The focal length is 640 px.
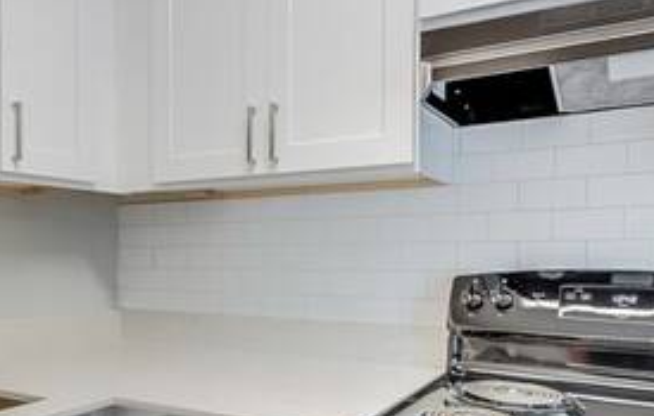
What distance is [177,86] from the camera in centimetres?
183

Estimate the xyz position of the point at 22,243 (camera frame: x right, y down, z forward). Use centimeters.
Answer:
(-99, 12, 197)

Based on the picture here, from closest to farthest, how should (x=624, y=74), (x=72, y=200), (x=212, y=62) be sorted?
(x=624, y=74), (x=212, y=62), (x=72, y=200)

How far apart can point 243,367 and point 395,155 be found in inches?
29.4

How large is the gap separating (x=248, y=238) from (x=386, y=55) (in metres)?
0.80

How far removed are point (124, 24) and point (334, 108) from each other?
2.57 ft

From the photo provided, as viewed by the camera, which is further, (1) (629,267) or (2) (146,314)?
(2) (146,314)

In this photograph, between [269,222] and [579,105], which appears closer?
[579,105]

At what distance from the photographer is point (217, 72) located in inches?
69.9

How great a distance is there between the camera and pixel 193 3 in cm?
183

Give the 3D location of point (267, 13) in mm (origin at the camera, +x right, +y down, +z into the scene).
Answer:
(-166, -504, 1706)

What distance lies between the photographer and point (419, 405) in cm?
135

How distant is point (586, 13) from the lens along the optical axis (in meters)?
1.34

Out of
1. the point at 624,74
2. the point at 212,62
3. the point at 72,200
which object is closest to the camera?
the point at 624,74

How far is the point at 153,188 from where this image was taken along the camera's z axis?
1.87m

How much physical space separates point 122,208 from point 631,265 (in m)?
1.69

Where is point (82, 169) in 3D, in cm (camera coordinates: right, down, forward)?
(-71, -11, 180)

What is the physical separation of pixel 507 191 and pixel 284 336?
0.80 meters

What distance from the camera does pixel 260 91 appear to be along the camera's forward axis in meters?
1.71

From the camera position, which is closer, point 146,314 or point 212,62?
point 212,62

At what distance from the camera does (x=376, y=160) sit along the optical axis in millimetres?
1542

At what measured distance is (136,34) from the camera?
6.29ft

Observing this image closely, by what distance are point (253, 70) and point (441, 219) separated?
656 millimetres
